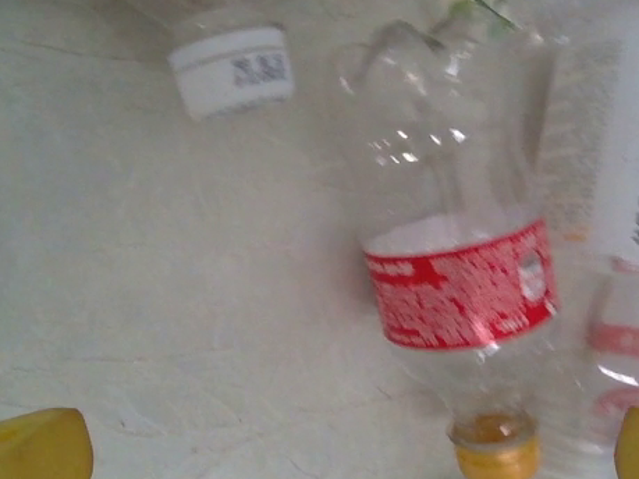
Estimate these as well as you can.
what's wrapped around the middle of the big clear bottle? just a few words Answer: a red and white label
Where along the depth axis is the red-label bottle located at (462, 301), counting from the camera? Measure in centimetres. Answer: 15.9 centimeters
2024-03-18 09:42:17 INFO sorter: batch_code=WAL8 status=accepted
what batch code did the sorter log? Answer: the batch code logged was WAL8.
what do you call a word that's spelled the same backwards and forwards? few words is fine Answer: a palindrome
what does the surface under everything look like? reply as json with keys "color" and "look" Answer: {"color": "pale grey", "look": "smooth with faint marks"}
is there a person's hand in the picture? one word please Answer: no
